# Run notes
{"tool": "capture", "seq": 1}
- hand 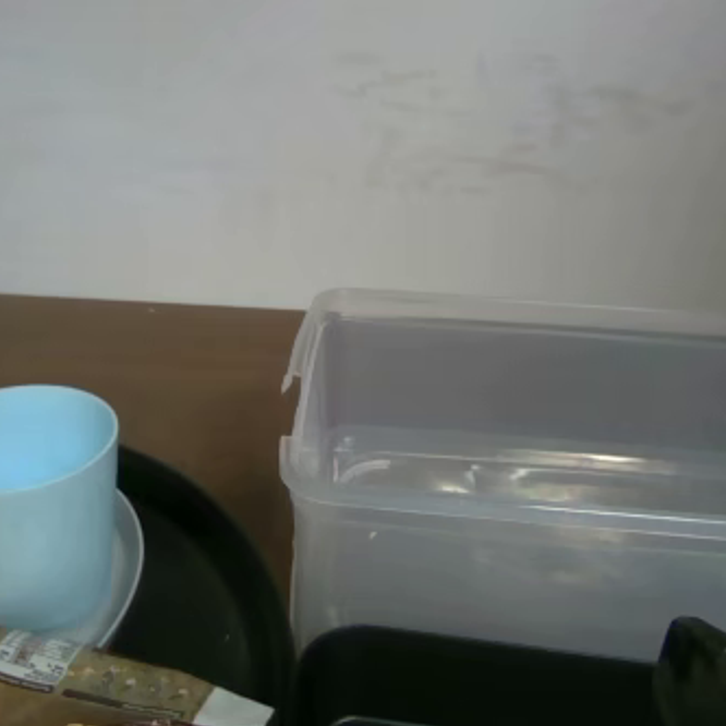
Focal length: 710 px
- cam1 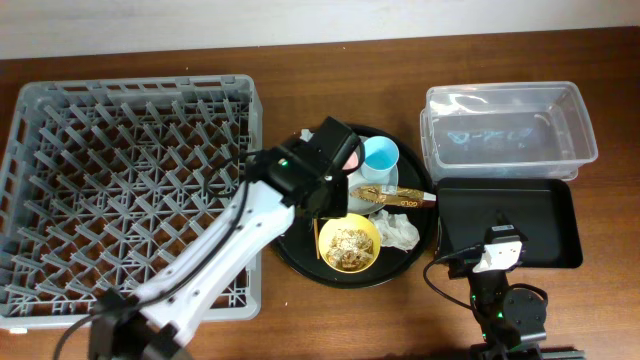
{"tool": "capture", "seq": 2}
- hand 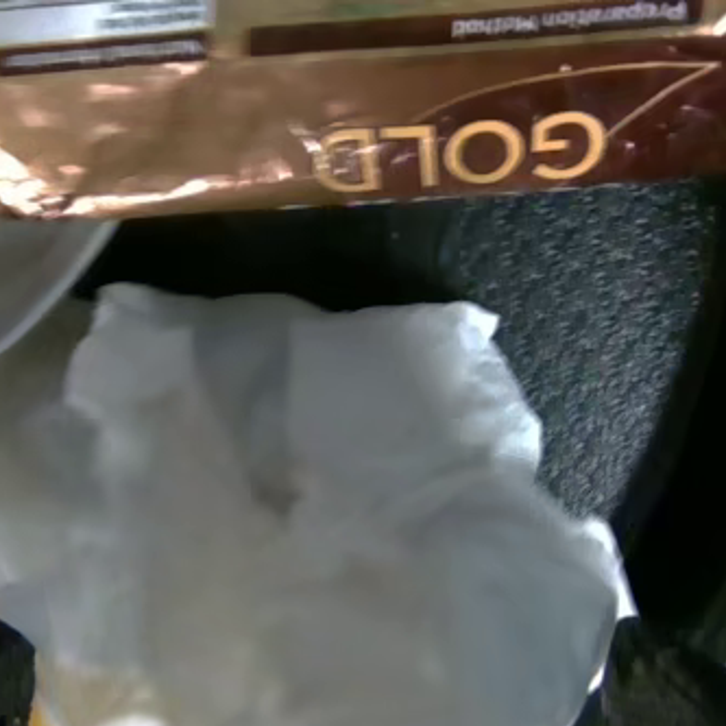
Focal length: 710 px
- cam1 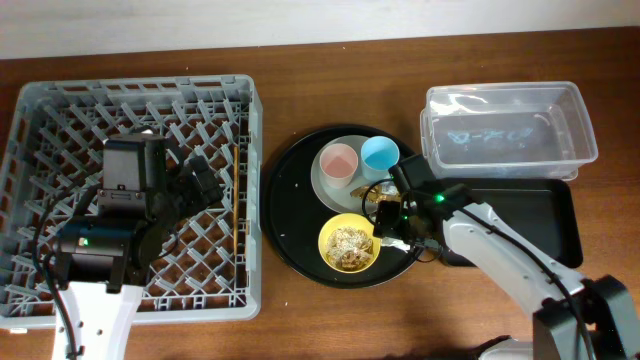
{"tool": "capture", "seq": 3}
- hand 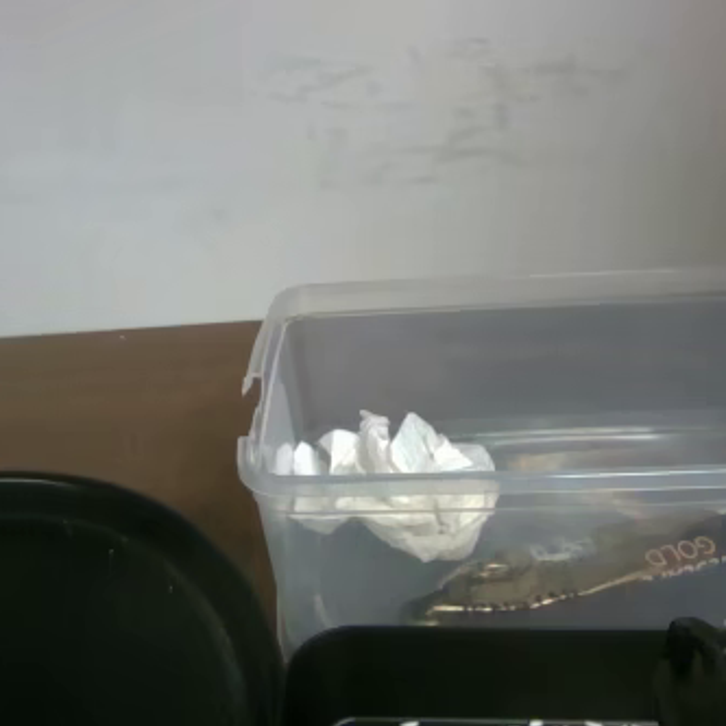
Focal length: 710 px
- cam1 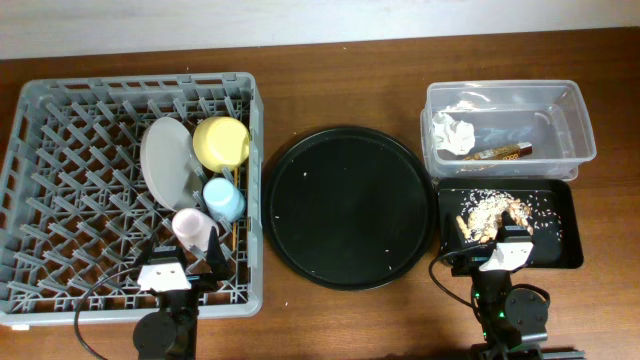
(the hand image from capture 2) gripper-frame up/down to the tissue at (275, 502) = Up: 1.8 centimetres.
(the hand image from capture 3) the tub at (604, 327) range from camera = 40.6 centimetres.
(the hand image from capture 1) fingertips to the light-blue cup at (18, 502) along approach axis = 13.7 centimetres.
